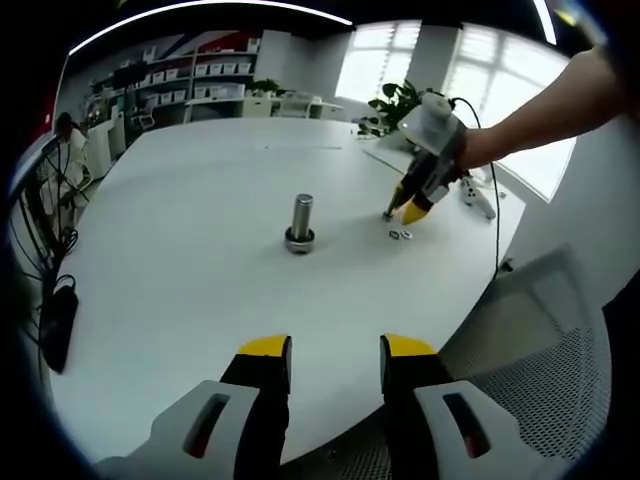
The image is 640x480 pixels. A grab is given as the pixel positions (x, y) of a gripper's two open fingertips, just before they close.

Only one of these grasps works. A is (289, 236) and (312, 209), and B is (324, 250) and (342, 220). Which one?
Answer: A

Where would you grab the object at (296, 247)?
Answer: [[285, 208], [316, 236]]

